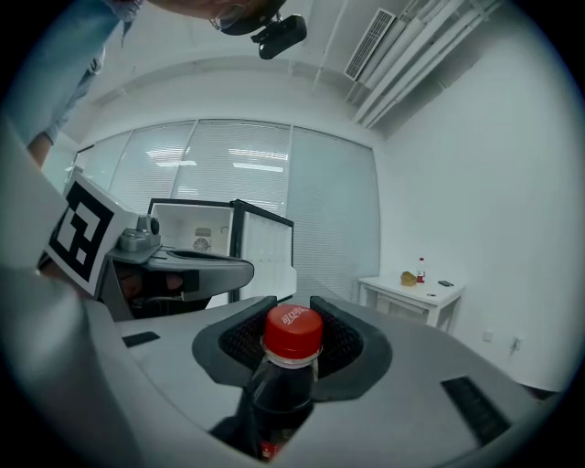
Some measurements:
the surface at column 261, row 134 to the surface at column 230, row 124 dist: 0.38 m
farther one between the surface at column 196, row 132 and the surface at column 378, row 148: The surface at column 378, row 148
sensor-to-surface at column 230, row 124 distance: 1.23 m
the surface at column 332, row 165 camera range: 1.38 m
